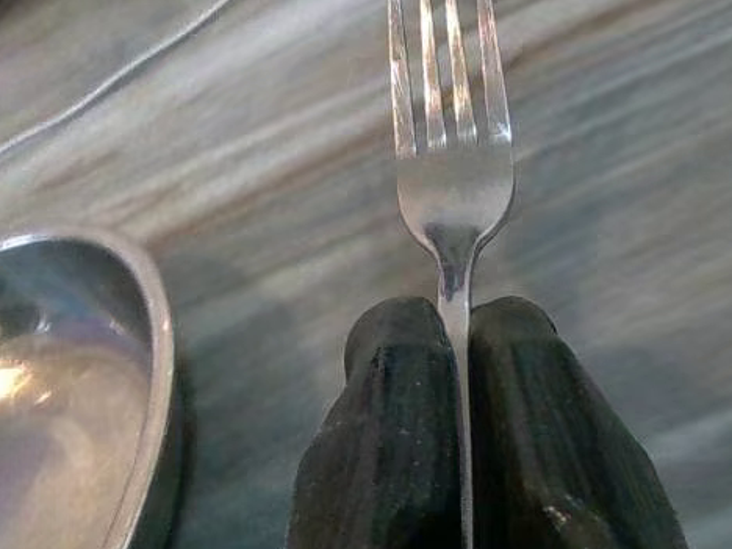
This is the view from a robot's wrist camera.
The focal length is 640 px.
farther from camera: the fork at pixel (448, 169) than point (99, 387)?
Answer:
nope
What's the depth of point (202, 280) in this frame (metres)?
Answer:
Point (202, 280) sits about 0.164 metres away.
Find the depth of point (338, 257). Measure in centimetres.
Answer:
Estimated at 14.8 centimetres.
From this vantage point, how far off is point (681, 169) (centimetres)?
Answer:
It's roughly 12.4 centimetres from the lens.
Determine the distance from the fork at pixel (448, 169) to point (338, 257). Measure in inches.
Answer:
1.3 inches or so.
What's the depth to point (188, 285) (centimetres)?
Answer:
About 16.6 centimetres.
